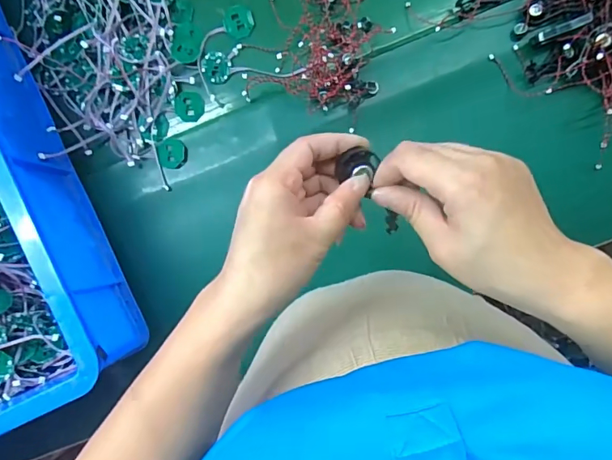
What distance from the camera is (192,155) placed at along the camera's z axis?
1.794 feet

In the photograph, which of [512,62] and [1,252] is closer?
[1,252]

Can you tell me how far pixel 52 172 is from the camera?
0.51 metres

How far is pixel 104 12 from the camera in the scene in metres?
0.52

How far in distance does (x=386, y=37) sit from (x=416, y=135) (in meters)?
0.13

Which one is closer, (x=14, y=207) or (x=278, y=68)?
(x=14, y=207)

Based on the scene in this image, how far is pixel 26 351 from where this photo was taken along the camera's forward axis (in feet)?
1.64

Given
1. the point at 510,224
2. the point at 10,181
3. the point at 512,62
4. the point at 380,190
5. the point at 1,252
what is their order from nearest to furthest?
the point at 510,224, the point at 380,190, the point at 10,181, the point at 1,252, the point at 512,62

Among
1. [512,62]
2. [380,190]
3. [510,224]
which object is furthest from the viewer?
[512,62]

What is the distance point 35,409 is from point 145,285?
0.17 meters

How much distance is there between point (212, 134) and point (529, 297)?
0.41m

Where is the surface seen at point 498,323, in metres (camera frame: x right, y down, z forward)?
(0.138, 0.067, 0.327)

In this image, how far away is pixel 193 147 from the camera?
1.789ft

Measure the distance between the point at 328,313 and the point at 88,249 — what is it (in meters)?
0.30

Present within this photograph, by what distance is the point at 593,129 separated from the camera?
1.673ft

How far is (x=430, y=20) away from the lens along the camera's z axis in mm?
529

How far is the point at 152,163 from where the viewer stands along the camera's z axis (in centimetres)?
55.2

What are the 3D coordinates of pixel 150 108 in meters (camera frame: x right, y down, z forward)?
(-0.185, -0.146, 0.546)

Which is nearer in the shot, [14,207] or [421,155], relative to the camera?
[421,155]

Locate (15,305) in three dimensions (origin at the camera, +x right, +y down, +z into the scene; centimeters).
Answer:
(-31.2, 8.1, 49.0)

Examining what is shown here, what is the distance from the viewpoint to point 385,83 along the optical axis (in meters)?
0.54

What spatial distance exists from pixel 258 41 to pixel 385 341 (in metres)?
0.40

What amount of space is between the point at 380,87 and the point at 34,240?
395 millimetres
